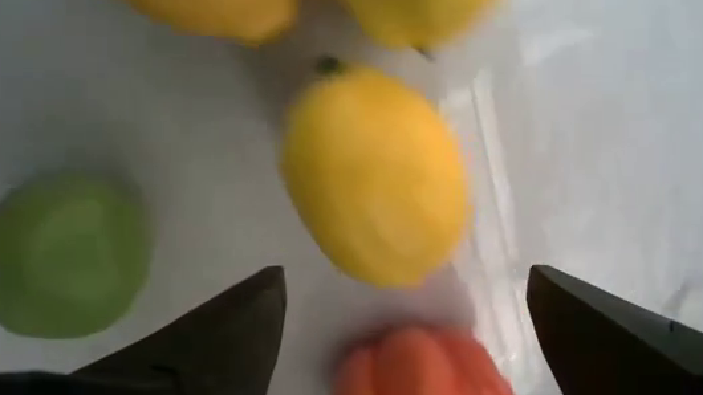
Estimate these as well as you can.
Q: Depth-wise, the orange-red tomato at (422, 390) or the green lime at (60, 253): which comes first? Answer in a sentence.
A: Checking the orange-red tomato at (422, 390) against the green lime at (60, 253), the one with less depth is the green lime.
